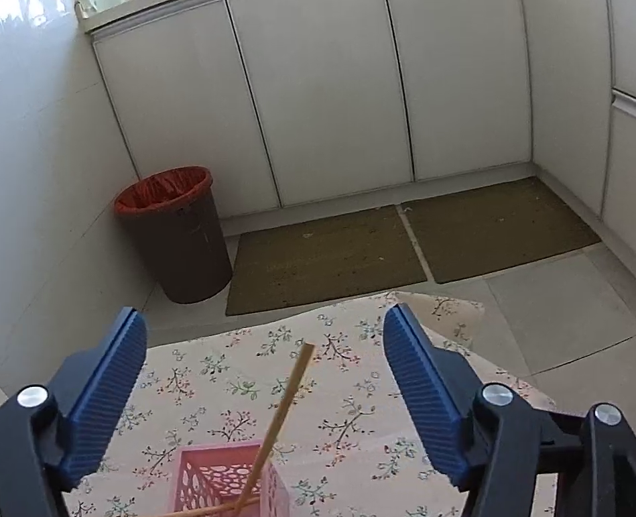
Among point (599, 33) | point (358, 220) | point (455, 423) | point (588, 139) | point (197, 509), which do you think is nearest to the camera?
point (455, 423)

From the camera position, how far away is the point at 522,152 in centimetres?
116.2

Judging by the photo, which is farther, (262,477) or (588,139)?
(588,139)

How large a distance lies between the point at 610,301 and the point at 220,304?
95.6 centimetres

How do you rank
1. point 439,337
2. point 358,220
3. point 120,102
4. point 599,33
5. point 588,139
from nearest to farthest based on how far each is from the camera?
1. point 439,337
2. point 599,33
3. point 588,139
4. point 120,102
5. point 358,220

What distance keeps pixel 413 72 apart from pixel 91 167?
0.877m

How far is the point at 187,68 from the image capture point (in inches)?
38.34

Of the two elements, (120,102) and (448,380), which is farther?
(120,102)

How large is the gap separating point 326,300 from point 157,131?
0.661 metres

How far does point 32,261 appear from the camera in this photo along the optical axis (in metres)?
0.655

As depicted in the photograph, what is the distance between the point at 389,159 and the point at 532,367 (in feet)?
2.321

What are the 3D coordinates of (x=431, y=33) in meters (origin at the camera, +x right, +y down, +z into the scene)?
(0.319, -0.578, 0.950)

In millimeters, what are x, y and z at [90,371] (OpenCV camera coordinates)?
(-51, 28, 82)

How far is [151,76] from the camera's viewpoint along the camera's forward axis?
97.7 cm

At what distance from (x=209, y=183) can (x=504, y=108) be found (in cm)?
86.8

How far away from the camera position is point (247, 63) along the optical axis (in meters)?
0.979

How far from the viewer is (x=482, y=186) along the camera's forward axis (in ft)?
4.083

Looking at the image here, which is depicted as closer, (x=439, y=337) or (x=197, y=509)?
(x=197, y=509)

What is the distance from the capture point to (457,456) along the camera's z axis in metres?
0.074

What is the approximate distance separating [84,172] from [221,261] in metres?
0.425

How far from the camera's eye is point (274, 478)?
12.07 inches

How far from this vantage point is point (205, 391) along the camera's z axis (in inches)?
18.70

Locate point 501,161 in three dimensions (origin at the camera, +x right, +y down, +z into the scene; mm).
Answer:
(582, -283, 1181)
